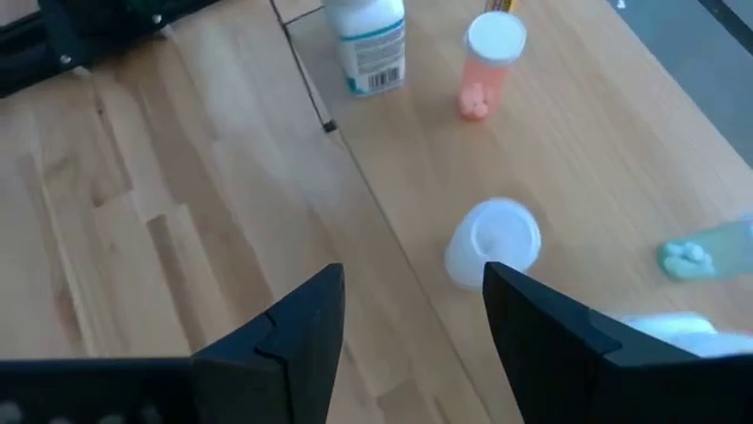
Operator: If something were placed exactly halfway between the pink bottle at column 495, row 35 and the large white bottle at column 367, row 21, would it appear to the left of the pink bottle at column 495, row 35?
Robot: yes
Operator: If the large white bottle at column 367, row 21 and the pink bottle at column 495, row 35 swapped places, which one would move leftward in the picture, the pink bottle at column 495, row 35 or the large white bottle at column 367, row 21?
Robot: the pink bottle
